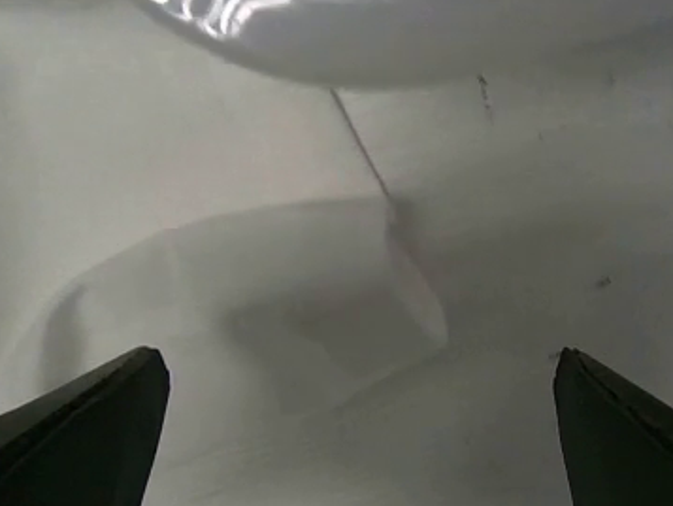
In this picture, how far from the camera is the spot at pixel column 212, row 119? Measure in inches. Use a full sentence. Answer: From where the picture was taken, the spot at pixel column 212, row 119 is about 7.2 in away.
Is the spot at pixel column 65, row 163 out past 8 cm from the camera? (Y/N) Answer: Y
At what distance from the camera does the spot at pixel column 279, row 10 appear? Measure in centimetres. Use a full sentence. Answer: From where the picture was taken, the spot at pixel column 279, row 10 is about 17.3 cm away.
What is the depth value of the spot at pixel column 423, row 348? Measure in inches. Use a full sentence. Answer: The spot at pixel column 423, row 348 appears at a camera distance of 7.5 in.
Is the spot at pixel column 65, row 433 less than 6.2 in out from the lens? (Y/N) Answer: Y
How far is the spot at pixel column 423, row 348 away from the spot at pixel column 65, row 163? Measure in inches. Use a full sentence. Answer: A straight line from the spot at pixel column 423, row 348 to the spot at pixel column 65, row 163 would be 4.0 in long.
